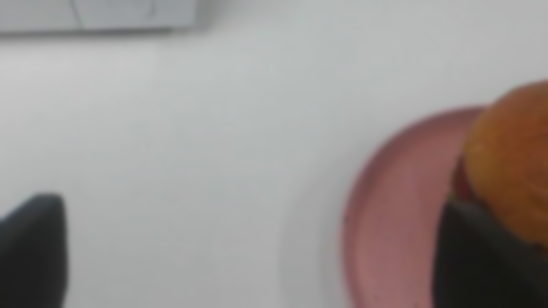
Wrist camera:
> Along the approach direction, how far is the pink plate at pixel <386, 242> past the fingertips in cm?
22.5
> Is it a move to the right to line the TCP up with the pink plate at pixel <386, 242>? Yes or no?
Yes
